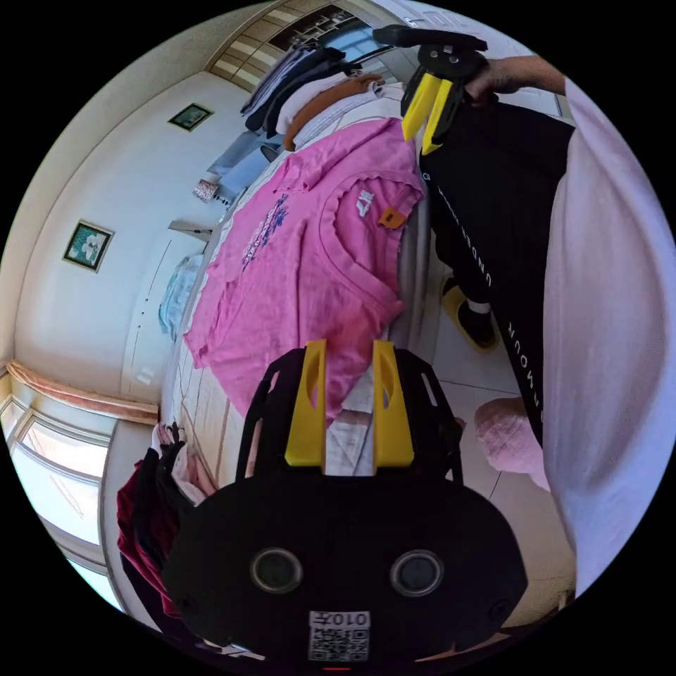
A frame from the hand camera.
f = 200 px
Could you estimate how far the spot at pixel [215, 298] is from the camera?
Approximately 43.7 centimeters
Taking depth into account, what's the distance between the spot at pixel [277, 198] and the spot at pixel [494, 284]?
Approximately 43.7 centimeters
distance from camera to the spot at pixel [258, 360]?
Approximately 20.8 centimeters
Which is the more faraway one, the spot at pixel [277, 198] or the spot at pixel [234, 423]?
The spot at pixel [277, 198]
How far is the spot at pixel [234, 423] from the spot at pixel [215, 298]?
Approximately 35.6 centimeters
